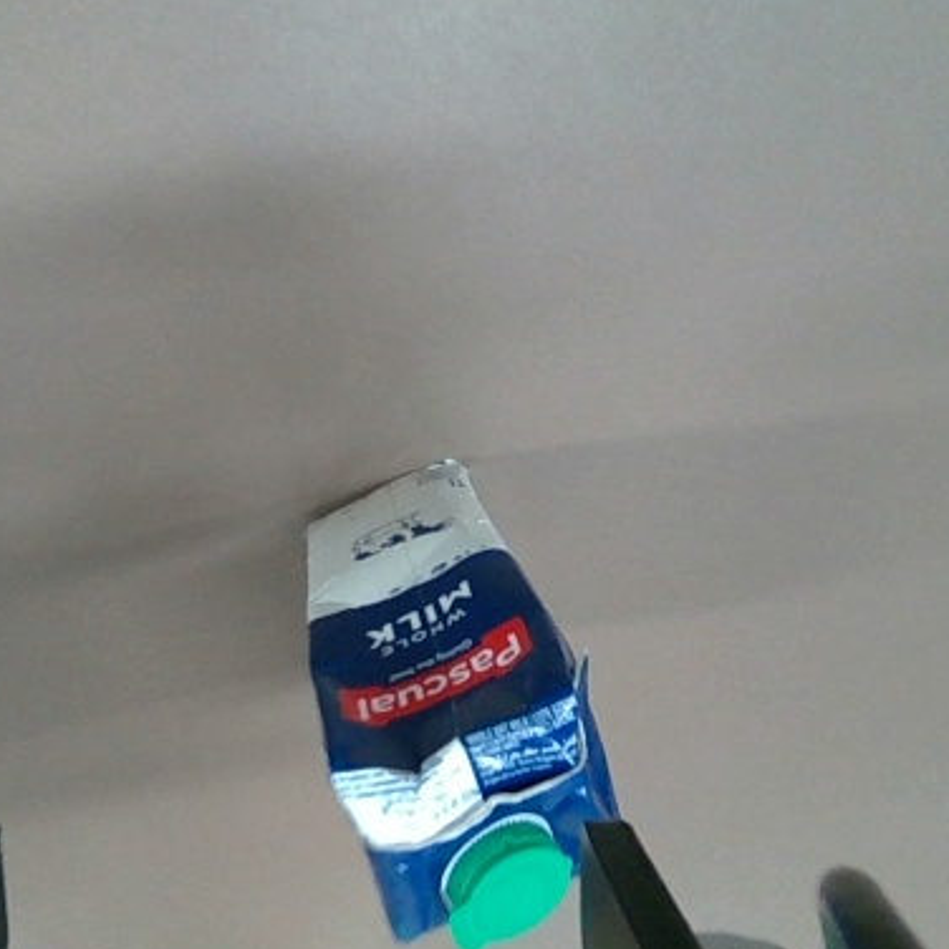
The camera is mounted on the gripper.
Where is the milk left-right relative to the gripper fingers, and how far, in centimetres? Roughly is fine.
4 to the right

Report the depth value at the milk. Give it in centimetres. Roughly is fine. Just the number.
27

